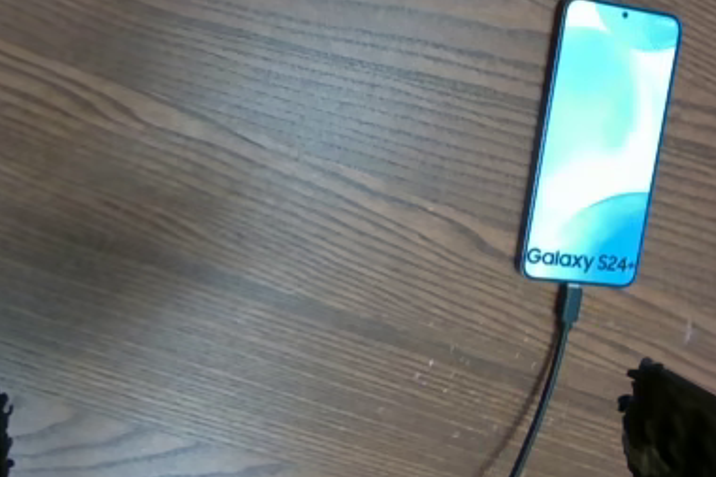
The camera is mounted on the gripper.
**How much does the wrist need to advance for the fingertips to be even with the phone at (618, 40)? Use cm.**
Around 26.7cm to go.

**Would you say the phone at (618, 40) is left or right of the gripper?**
Confirmed: right.

